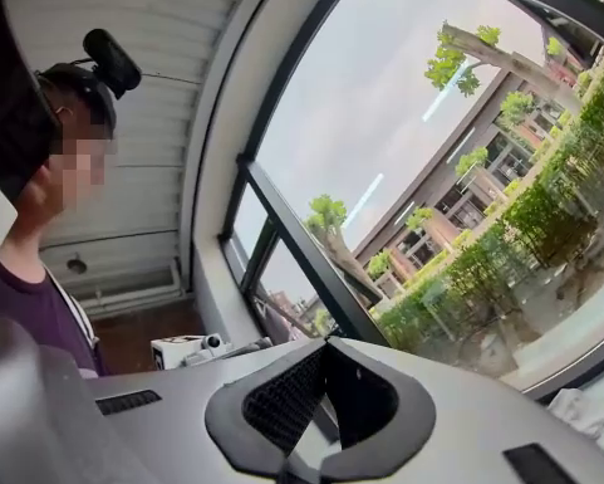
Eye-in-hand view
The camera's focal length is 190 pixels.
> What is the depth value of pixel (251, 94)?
Relative to the camera, pixel (251, 94) sits at a depth of 1.0 m.
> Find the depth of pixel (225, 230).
The z-distance from the camera to pixel (225, 230) is 1.7 m.
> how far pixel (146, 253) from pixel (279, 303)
Measured point to point, pixel (146, 253) and pixel (279, 303) are 1.4 m apart.
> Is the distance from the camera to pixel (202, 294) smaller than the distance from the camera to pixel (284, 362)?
Nope.
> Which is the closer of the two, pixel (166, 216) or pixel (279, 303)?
Between pixel (166, 216) and pixel (279, 303), the one closer to the camera is pixel (279, 303).
